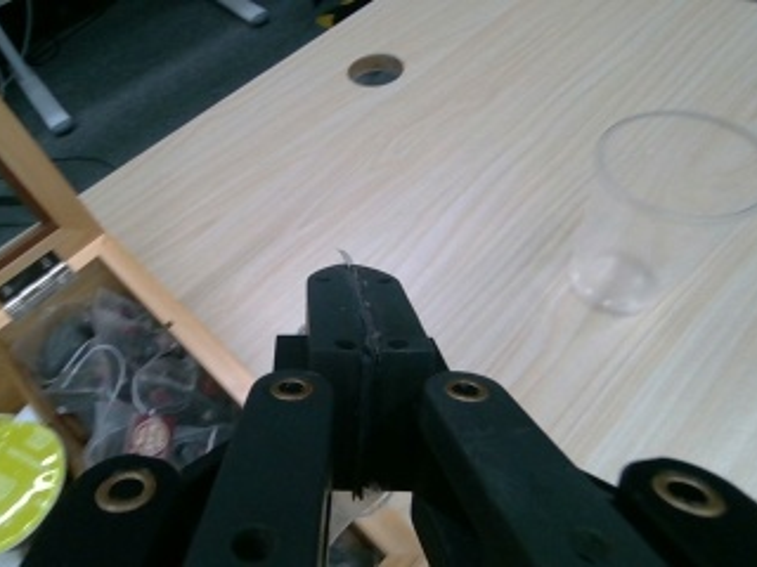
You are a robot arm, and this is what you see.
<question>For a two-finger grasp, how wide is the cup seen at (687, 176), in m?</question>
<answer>About 0.072 meters, judging by the image.</answer>
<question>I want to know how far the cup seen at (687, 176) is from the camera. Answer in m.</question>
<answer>It's about 0.260 meters away.</answer>
